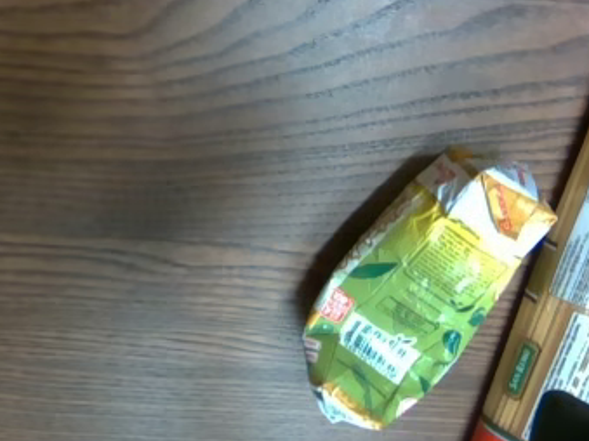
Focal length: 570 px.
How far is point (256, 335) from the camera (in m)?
0.306
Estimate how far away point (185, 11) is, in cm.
25.2
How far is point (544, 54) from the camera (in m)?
0.259
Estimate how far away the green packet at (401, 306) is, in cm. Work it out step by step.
Real span: about 13.7 cm
Endpoints: (324, 410), (509, 163)
Apparent span = sqrt((509 - 324)^2 + (410 - 163)^2) = 309 px
Depth = focal length * real span / apparent span = 570 * 13.7 / 309 = 25.3 cm
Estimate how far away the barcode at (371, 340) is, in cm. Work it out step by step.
Real span: about 3.5 cm
Endpoints: (348, 324), (409, 367)
Apparent span = sqrt((409 - 348)^2 + (367 - 324)^2) = 75 px
Depth = focal length * real span / apparent span = 570 * 3.5 / 75 = 26.6 cm
